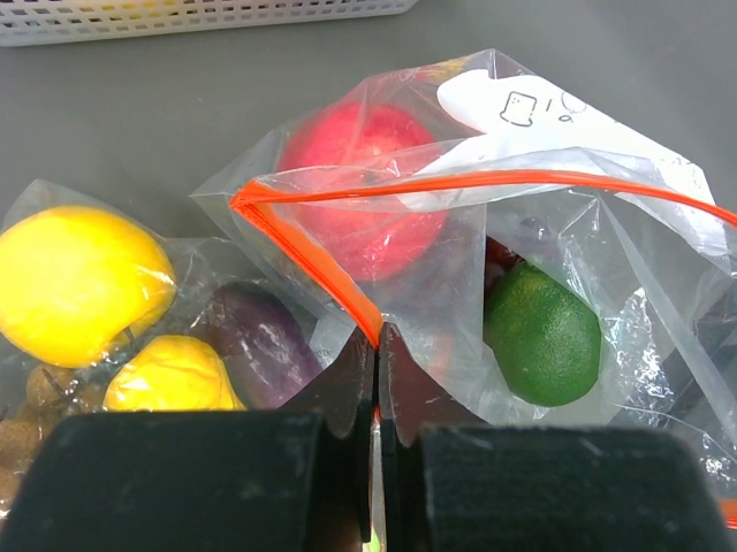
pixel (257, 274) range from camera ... 284 mm
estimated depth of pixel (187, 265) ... 270 mm
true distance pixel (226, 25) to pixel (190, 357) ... 214 mm
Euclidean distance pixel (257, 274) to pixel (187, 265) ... 42 mm
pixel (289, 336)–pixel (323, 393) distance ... 165 mm
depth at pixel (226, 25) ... 290 mm
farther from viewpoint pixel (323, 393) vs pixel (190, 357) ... pixel (190, 357)
